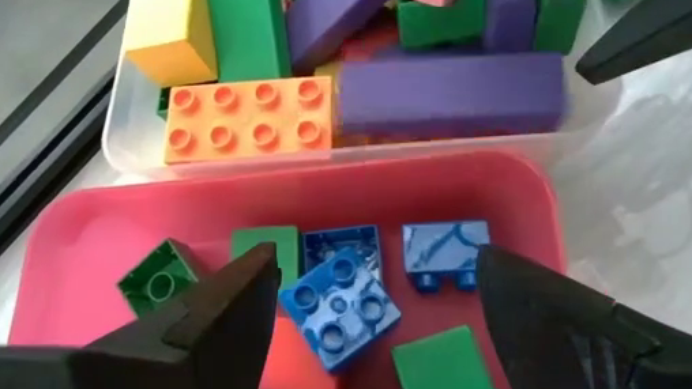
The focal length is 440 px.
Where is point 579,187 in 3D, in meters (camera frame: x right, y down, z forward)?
(0.103, -0.003, 0.198)

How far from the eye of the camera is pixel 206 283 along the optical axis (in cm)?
8.2

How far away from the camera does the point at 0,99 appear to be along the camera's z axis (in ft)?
4.928

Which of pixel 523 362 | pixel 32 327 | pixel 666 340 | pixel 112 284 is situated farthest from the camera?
pixel 112 284

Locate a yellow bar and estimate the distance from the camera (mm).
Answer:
[169,10], 176 mm

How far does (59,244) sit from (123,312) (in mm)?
44

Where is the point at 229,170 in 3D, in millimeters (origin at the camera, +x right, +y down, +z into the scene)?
(-42, -9, 157)

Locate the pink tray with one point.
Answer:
(64, 280)

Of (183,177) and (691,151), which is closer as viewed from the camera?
(183,177)

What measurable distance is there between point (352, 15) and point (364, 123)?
0.049 metres

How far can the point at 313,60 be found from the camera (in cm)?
19.8

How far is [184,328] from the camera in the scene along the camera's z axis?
6.4 centimetres

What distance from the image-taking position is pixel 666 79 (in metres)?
0.206

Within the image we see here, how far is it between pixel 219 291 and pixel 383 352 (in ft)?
0.398

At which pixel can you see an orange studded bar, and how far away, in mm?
[248, 119], 163 mm

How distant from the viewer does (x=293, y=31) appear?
0.196 m

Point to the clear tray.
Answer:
(120,132)

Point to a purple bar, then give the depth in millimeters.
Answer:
[451, 95], 153 millimeters

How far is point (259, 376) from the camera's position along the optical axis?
0.298ft

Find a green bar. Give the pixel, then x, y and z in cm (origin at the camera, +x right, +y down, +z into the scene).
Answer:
(248, 12), at (-4.2, -7.8, 18.6)

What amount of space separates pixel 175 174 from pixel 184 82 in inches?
2.19

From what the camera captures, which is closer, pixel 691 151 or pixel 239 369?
pixel 239 369

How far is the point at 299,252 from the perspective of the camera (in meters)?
0.179
